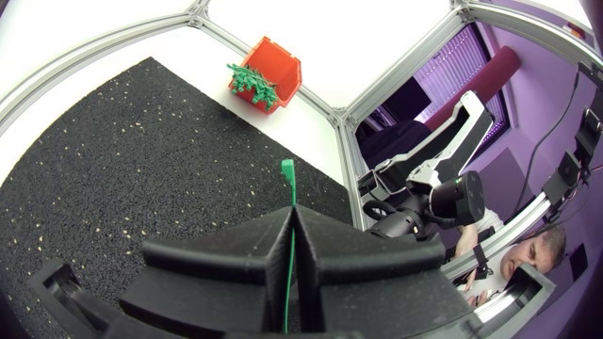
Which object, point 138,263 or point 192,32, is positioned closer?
point 138,263

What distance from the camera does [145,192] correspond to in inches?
8.50

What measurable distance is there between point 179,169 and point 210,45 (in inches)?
19.64

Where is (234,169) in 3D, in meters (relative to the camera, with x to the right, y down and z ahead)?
(-0.097, 0.025, 0.343)

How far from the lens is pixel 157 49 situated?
1.325 feet

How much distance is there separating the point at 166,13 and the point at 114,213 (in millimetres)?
588

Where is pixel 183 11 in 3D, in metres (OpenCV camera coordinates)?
(-0.370, -0.481, 0.534)

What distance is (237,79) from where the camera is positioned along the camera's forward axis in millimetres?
356

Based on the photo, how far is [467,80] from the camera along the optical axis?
2133mm

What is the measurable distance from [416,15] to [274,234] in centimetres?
85.8

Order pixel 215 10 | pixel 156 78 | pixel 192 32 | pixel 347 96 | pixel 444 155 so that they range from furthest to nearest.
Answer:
pixel 347 96, pixel 215 10, pixel 192 32, pixel 156 78, pixel 444 155

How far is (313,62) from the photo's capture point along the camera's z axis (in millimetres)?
728

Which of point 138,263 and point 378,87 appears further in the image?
point 378,87

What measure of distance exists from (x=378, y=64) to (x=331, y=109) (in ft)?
0.847

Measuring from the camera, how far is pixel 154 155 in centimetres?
25.3

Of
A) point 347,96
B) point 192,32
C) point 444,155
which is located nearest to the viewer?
point 444,155

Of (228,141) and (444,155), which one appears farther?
(228,141)

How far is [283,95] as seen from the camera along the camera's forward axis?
537 millimetres

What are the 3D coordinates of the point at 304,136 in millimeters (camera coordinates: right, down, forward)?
(34, -51, 607)

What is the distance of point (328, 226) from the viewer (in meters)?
0.067

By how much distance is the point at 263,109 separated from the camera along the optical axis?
0.532 metres

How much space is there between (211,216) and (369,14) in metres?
0.756

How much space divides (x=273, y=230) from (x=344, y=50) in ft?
2.506
